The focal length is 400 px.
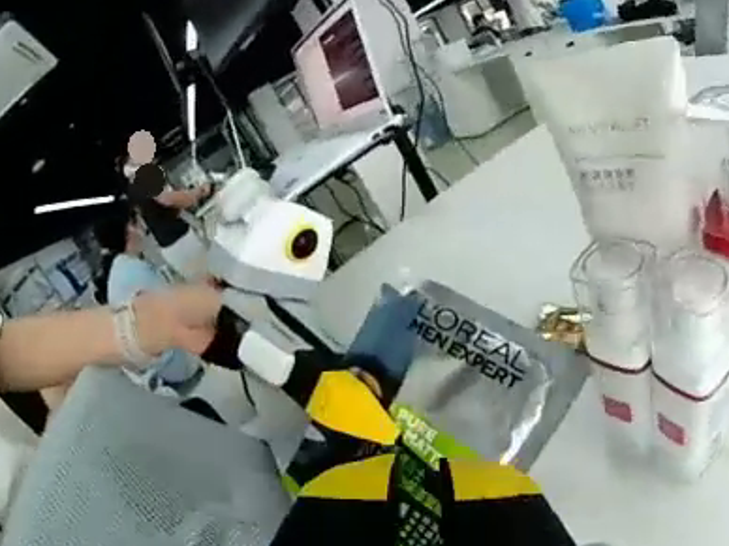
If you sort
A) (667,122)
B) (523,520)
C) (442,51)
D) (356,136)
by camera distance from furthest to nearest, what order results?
(442,51)
(356,136)
(667,122)
(523,520)

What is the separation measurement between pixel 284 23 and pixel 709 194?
5.404 m

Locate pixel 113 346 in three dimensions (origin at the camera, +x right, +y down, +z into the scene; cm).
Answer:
(-20.7, 5.7, 27.4)

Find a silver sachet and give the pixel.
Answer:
(463, 376)

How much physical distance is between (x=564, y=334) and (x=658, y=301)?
6.37 inches

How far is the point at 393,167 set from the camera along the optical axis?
207.1 centimetres

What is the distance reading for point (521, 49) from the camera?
244.5cm

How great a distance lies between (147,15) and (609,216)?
5.015ft

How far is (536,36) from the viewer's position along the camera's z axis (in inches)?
101.34

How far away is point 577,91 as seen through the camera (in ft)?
0.358

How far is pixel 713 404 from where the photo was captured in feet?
0.289

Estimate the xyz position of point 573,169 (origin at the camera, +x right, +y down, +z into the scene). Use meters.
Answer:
(0.076, -0.039, 0.129)

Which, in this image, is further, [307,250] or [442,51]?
[442,51]

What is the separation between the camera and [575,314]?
0.855 feet

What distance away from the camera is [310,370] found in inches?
7.88

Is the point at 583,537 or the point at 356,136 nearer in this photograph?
the point at 583,537

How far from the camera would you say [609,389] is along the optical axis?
0.134 m

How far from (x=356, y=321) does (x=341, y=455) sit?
8.87 inches
